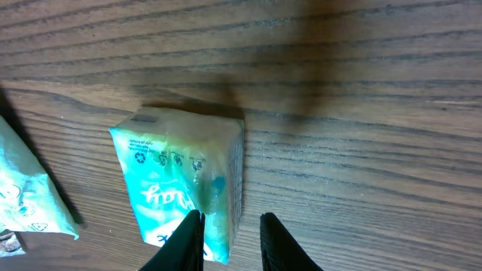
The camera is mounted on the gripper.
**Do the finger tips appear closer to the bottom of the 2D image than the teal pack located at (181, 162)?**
Yes.

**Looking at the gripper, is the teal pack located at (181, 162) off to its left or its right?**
Left.

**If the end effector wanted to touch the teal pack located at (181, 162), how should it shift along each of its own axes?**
Left: 0.8 inches / up: 0.9 inches / forward: 0.3 inches.

